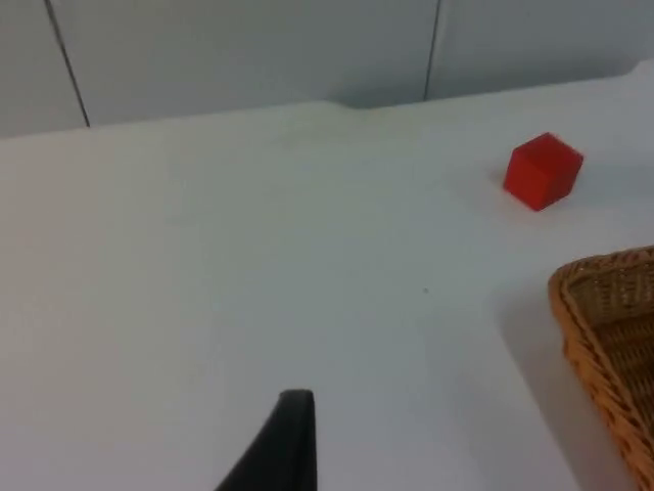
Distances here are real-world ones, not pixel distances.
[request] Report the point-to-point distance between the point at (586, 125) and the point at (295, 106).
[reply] Straight-line distance, the point at (586, 125) to the point at (295, 106): 33.5 centimeters.
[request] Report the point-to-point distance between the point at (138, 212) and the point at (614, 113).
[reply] Straight-line distance, the point at (138, 212) to the point at (614, 113): 54.9 centimeters.
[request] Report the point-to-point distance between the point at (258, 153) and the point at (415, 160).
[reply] Straight-line distance, the point at (258, 153) to the point at (415, 160): 17.1 centimeters.
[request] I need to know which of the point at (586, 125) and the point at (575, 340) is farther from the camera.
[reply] Of the point at (586, 125) and the point at (575, 340), the camera is farther from the point at (586, 125).
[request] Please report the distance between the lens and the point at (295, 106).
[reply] The distance between the lens and the point at (295, 106) is 74.5 centimeters.
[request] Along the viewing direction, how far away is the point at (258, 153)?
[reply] From the look of it, the point at (258, 153) is 68.2 centimeters from the camera.
